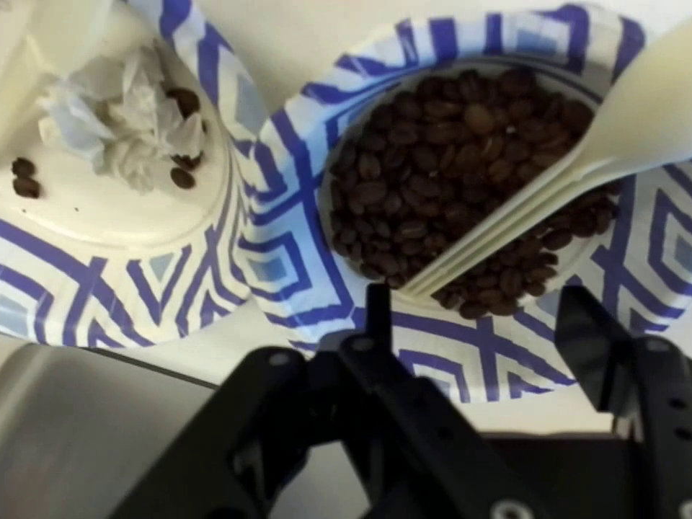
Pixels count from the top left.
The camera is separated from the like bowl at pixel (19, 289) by 199 millimetres.
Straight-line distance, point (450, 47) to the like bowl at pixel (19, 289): 174 millimetres.
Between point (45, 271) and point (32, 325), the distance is 20 millimetres.
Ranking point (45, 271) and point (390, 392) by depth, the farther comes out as point (45, 271).
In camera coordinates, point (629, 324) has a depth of 180 millimetres.
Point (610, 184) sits 171 millimetres from the camera.
